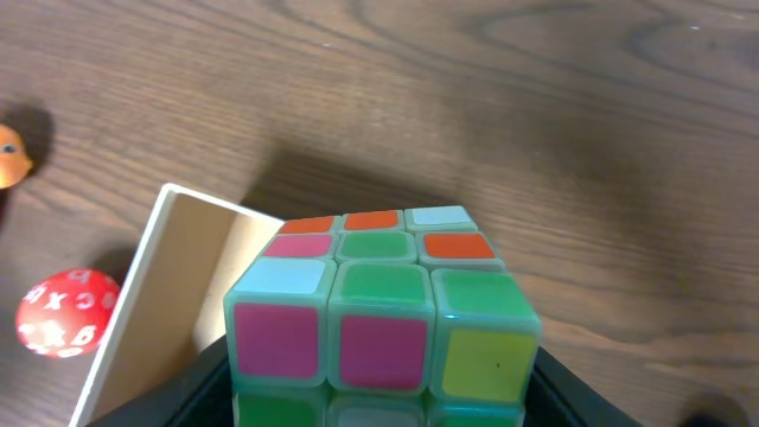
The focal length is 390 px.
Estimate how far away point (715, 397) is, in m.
0.285
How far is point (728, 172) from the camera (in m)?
0.304
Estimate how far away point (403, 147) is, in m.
0.326
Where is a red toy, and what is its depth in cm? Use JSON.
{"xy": [67, 304], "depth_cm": 27.3}
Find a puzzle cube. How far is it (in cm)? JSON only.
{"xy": [275, 300], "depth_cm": 7.3}
